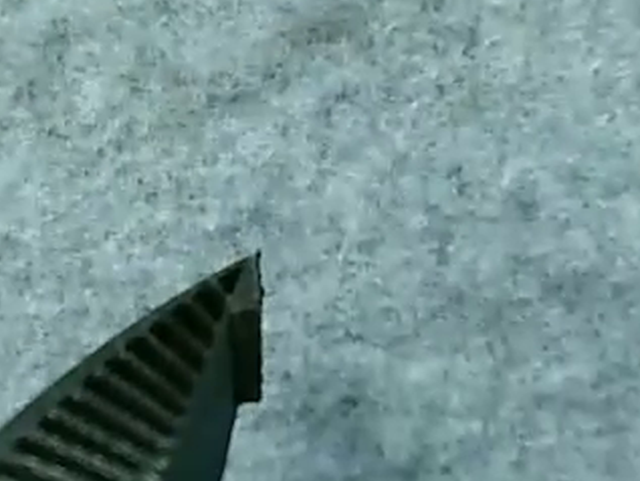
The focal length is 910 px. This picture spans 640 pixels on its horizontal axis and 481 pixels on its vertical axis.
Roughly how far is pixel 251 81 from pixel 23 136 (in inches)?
1.51

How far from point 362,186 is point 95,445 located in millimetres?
55

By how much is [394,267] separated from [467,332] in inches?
0.53

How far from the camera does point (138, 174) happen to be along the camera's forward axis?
13.8 cm

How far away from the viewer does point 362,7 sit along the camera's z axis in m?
0.129

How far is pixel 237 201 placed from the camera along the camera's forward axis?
13.5cm

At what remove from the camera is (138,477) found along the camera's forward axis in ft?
0.299

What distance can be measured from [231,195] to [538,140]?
0.148 feet

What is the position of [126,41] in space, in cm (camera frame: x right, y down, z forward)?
(-3.0, -3.0, 13.7)

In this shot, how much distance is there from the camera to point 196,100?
5.33 inches

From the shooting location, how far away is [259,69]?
5.23 inches

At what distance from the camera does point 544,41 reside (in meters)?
0.123

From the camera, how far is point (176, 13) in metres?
0.135

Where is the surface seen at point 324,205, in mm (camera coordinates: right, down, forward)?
(1, -5, 133)

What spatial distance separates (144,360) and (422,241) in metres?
0.043

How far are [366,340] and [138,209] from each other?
0.040 metres

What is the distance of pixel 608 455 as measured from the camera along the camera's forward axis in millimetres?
126

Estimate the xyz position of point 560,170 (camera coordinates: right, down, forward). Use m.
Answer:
(0.033, -0.010, 0.124)
